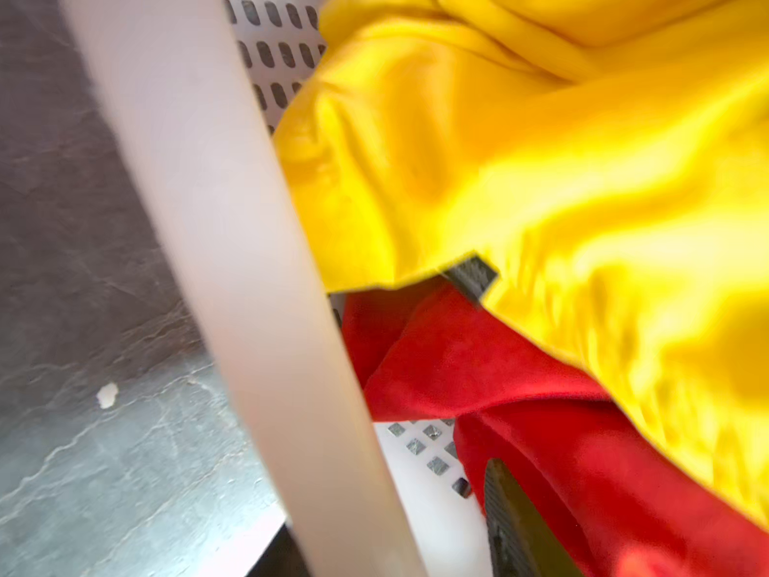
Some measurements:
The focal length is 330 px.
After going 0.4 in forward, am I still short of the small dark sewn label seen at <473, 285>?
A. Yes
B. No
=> A
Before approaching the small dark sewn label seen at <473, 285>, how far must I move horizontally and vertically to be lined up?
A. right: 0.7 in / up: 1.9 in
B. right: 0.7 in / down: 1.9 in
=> A
